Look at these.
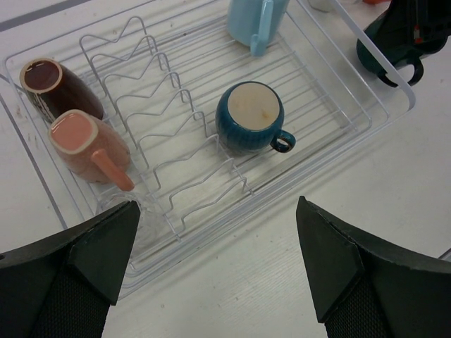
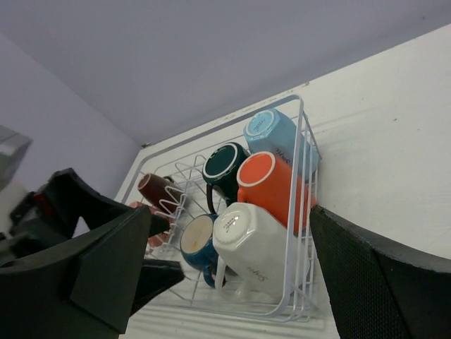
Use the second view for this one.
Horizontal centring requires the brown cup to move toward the right.
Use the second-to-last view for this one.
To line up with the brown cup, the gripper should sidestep left.
